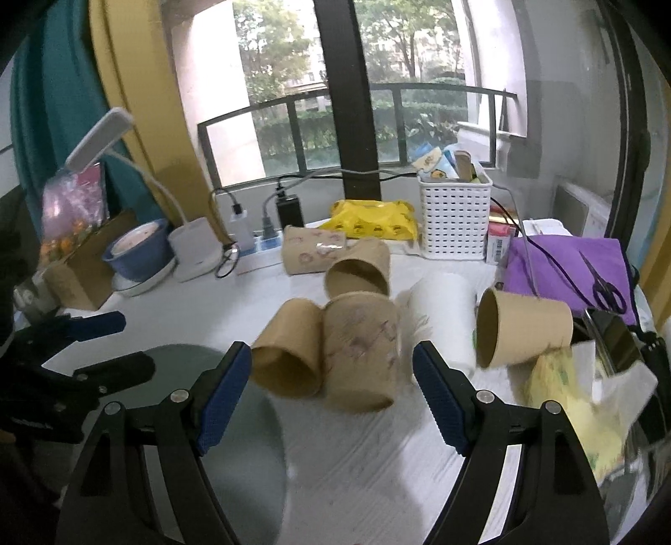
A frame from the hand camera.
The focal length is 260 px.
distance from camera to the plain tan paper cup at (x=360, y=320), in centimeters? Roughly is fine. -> About 19 centimeters
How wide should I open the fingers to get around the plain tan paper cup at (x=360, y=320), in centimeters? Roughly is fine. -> About 6 centimeters
